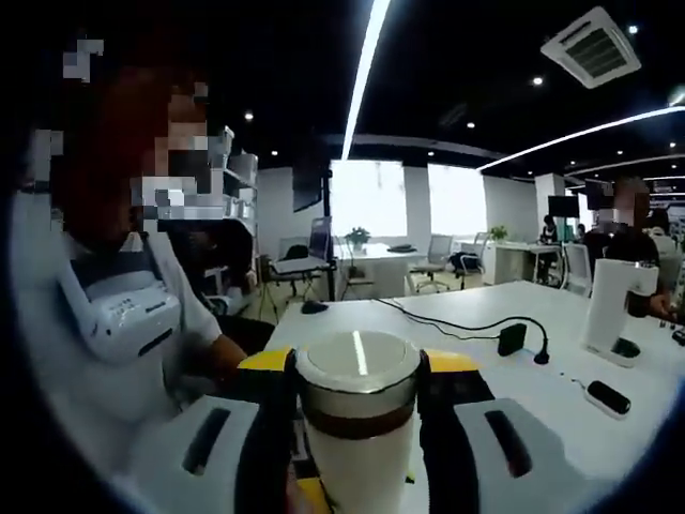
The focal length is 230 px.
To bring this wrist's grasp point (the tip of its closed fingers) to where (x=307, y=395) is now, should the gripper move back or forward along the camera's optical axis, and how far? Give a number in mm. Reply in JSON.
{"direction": "back", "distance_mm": 48}

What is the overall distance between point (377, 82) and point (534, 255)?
3.851m

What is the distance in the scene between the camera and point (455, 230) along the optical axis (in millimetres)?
5161

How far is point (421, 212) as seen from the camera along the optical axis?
512.2 centimetres

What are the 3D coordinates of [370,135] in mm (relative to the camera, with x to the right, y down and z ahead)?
(329, -2237, 4039)

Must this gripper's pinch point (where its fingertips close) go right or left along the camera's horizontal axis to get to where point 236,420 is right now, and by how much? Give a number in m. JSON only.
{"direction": "left", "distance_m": 0.047}

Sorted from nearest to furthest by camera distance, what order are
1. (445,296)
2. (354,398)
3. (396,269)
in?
(354,398) → (445,296) → (396,269)

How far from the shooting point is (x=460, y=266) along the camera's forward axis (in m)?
2.787

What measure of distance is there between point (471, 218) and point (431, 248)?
2289mm

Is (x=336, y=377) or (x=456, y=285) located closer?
(x=336, y=377)

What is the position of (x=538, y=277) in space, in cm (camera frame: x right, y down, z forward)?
(328.0, 51.0, 299.3)

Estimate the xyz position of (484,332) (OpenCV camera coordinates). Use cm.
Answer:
(35.7, 22.8, 51.5)

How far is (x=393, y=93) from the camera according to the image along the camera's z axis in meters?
2.703

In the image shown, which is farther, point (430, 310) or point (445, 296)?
point (445, 296)

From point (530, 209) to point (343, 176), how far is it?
5.110 m

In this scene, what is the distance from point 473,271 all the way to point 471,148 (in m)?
2.880

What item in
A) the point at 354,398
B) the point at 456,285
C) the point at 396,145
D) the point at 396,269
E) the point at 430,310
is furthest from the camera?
the point at 396,145

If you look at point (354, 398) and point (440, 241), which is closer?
point (354, 398)

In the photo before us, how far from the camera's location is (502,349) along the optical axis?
38.5cm

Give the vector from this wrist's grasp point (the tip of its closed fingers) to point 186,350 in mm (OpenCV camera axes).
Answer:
(-329, 138, 180)

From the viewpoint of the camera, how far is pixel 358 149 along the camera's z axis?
479.1 centimetres

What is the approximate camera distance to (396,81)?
94.24 inches

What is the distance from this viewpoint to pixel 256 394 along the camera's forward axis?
2.36 inches

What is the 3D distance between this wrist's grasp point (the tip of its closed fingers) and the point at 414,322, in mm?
571

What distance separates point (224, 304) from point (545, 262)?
456.6 centimetres

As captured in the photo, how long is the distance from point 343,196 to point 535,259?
4097 millimetres

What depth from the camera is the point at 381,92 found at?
8.825ft
